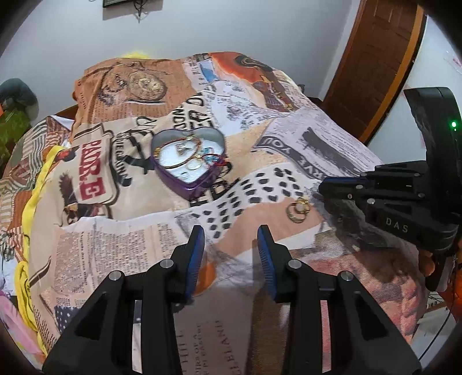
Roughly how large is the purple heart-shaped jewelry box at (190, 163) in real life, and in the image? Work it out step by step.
Actual size: about 8.6 cm
Edge pixels: (154, 166), (223, 162)
Size in pixels = sqrt((223 - 154)^2 + (166 - 162)^2) = 69 px
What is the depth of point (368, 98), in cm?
123.7
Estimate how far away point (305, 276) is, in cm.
6.7
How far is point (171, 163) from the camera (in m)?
0.208
